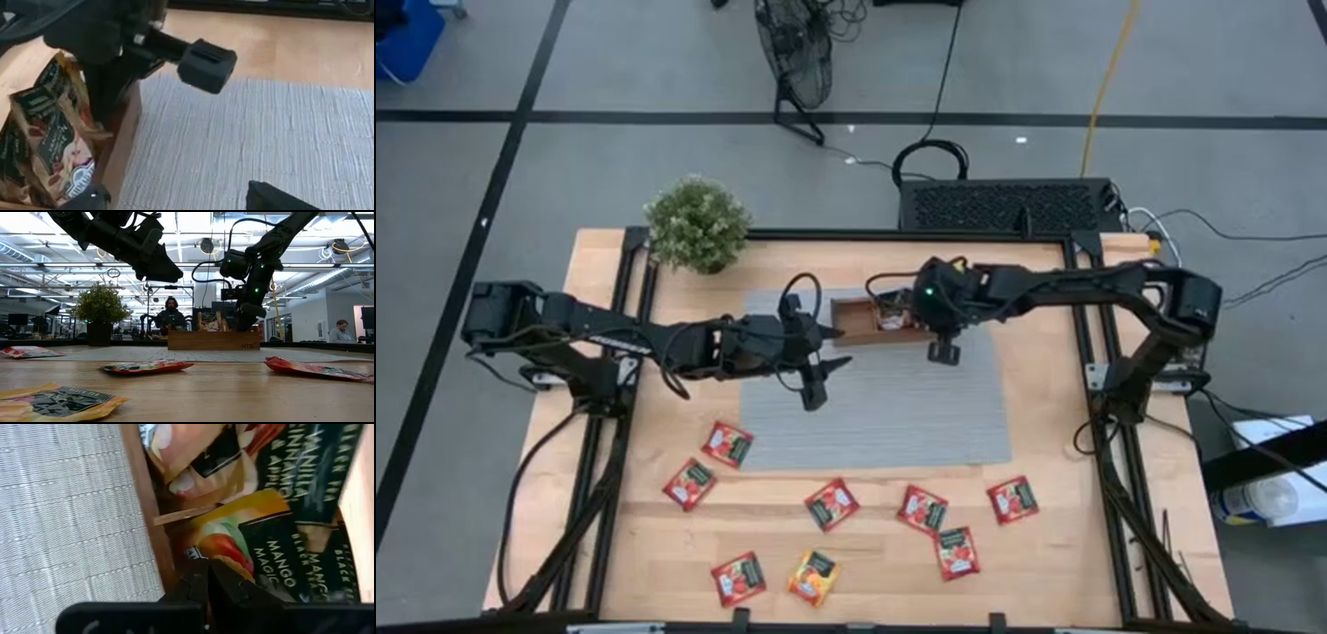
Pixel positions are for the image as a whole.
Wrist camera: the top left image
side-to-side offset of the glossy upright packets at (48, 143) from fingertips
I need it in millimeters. About 71 mm left, I think.
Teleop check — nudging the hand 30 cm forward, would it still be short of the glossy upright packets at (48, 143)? no
